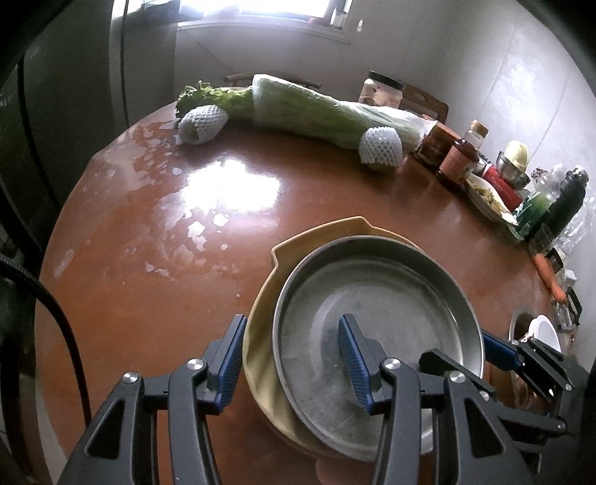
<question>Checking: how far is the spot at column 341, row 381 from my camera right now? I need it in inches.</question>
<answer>~4.4 inches</answer>
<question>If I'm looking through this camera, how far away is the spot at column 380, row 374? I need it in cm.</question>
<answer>~7.3 centimetres</answer>
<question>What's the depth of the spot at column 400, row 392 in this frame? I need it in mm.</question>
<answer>~62 millimetres</answer>
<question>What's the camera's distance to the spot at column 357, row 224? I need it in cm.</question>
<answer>~14.9 centimetres</answer>
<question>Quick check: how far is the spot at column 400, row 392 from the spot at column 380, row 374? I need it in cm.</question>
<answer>~1.2 centimetres</answer>
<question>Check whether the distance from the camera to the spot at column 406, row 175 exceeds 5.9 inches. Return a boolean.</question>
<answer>true</answer>
